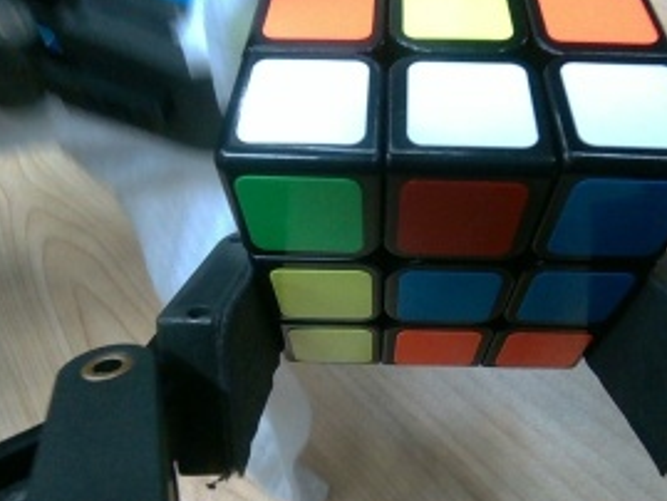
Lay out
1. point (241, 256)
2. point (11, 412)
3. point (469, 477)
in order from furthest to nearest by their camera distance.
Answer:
point (11, 412)
point (469, 477)
point (241, 256)

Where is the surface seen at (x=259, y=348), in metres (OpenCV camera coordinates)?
(-0.011, 0.014, 0.081)

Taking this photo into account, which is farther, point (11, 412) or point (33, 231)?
point (33, 231)

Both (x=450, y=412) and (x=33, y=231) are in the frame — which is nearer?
(x=450, y=412)

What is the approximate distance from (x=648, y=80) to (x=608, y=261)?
23mm

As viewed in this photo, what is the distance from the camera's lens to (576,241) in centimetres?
6.4

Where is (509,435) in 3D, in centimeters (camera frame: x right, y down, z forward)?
(5.1, 5.4, 15.3)

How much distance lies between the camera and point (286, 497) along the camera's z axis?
0.510 ft

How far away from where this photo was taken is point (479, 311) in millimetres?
78

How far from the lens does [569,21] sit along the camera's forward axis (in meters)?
0.07

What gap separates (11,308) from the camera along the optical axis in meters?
0.23

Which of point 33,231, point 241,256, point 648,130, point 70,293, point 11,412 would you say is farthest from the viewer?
point 33,231

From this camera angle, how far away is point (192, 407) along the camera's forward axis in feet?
0.23

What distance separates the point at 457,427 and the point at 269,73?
128 millimetres

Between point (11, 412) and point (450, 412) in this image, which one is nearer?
point (450, 412)

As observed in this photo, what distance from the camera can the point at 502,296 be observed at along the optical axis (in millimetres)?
75

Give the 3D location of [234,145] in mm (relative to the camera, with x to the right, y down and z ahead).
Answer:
(-10, -11, 59)

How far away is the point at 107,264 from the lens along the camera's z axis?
0.782ft

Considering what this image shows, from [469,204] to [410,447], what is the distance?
0.12m

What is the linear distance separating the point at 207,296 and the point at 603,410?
0.429 feet

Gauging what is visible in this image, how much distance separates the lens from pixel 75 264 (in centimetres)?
24.3

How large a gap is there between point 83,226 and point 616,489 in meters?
0.24
